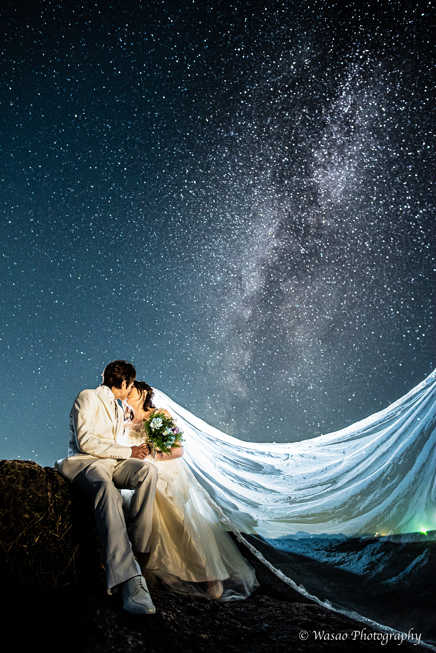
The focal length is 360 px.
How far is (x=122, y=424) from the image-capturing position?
373 centimetres

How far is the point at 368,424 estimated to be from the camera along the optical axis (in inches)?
193

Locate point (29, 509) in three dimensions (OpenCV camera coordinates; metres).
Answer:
(-1.51, 1.47, 2.89)

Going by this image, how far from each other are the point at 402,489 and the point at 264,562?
1.68 m

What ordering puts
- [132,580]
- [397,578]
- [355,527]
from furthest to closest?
[355,527] > [397,578] > [132,580]

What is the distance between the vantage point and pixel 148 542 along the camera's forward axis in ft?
9.74

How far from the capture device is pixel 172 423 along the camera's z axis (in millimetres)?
3980

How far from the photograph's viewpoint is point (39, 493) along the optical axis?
2.97 meters

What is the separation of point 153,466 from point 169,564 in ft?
2.85

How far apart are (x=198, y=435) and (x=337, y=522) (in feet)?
6.94

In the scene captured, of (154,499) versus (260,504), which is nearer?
(154,499)

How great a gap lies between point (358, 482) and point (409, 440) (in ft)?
2.53

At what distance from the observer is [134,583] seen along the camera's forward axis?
2484 mm

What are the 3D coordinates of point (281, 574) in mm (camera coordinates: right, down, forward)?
(603, 2351, 3414)

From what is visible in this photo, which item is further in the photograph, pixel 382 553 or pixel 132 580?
pixel 382 553

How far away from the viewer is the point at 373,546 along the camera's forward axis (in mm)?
3545

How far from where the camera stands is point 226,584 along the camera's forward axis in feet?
10.8

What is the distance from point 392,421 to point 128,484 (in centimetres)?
337

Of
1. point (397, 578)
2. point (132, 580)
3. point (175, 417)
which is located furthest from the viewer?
point (175, 417)

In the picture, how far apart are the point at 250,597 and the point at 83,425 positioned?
7.10ft

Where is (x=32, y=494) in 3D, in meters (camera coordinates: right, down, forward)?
(-1.52, 1.37, 2.94)

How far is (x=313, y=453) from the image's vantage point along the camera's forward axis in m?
4.97
